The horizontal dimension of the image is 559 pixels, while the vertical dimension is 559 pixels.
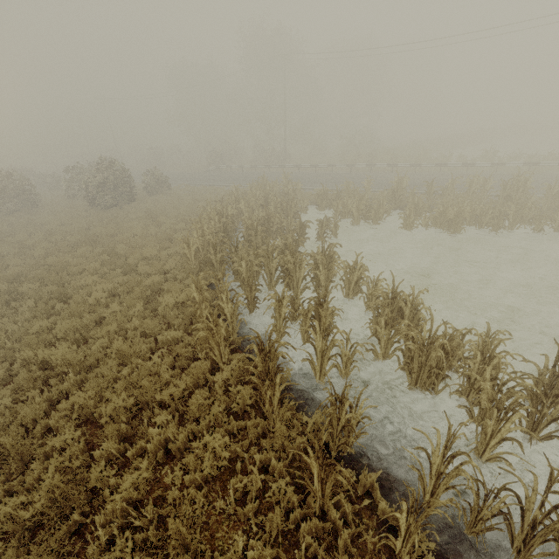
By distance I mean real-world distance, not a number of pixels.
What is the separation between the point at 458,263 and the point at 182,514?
12.5 m

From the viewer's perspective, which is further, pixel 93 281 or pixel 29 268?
pixel 29 268

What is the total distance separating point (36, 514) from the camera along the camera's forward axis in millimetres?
4320

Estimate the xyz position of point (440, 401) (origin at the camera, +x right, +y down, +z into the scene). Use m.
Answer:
(3.48, 2.63, 6.04)

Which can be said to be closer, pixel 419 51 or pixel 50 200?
pixel 50 200

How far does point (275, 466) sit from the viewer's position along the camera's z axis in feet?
15.0

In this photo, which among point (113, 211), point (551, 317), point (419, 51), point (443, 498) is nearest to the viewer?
point (443, 498)

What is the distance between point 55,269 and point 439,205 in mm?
17548

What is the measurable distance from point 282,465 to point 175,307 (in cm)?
604

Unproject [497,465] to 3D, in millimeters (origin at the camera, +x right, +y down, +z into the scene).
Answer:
(3755, 3198, 4816)

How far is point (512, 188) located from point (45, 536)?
19.8 m

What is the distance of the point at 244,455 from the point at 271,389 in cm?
144

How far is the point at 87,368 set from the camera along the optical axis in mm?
6863

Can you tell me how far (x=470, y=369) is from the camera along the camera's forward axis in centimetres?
534

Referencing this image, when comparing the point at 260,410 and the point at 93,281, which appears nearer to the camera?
the point at 260,410

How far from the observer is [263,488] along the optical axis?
14.8 feet

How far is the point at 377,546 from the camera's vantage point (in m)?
3.49

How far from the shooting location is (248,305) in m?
8.71

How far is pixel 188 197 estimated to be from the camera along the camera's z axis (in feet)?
73.5

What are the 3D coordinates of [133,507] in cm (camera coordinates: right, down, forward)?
(-231, 360, 442)

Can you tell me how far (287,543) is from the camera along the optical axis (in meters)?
3.89

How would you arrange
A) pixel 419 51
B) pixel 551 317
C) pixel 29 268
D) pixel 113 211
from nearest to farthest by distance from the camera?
1. pixel 551 317
2. pixel 29 268
3. pixel 113 211
4. pixel 419 51
